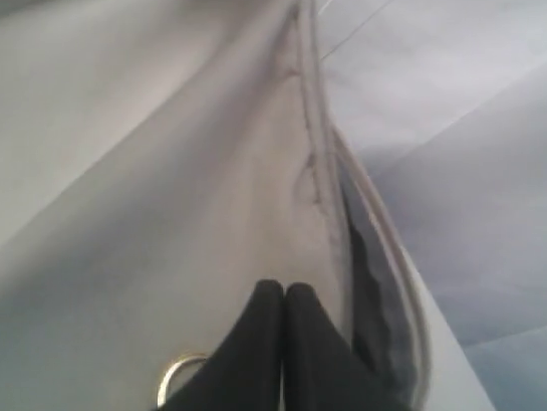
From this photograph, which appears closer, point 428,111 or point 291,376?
point 291,376

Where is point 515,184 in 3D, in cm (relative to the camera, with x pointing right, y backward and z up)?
(25.6, -52.1, 2.2)

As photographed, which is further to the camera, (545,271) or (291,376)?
(545,271)

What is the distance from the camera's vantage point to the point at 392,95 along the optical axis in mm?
591

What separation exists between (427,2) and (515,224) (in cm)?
25.9

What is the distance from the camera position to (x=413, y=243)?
24.92 inches

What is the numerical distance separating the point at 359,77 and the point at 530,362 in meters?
0.39

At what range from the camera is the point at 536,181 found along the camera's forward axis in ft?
1.66

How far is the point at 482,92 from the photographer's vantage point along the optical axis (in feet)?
1.69

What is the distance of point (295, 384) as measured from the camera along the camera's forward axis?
0.284 feet

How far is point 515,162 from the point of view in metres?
0.51

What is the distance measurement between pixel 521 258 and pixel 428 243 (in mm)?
109

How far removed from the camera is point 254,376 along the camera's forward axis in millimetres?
78

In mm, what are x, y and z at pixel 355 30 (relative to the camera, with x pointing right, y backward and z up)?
(101, -597, 213)

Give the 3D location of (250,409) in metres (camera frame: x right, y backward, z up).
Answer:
(-0.003, -0.069, -0.028)

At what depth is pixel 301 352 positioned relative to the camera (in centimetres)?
8.8

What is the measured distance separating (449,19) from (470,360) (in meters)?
0.41

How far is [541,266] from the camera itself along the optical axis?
53.0cm

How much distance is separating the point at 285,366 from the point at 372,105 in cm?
54.9

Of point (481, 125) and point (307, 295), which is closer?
point (307, 295)

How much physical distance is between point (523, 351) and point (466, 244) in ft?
0.45
